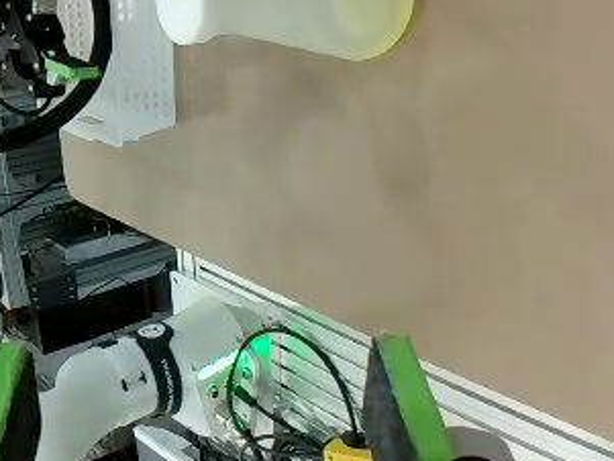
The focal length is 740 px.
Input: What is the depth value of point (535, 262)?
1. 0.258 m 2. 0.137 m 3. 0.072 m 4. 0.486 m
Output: 4
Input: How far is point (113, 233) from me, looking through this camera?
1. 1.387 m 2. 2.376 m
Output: 2
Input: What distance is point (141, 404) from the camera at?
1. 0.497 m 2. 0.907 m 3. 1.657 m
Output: 2
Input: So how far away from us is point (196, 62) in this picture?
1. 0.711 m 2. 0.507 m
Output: 1
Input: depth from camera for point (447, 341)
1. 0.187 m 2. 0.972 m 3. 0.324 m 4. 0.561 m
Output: 4
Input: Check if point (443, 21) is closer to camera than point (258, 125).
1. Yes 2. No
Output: 1
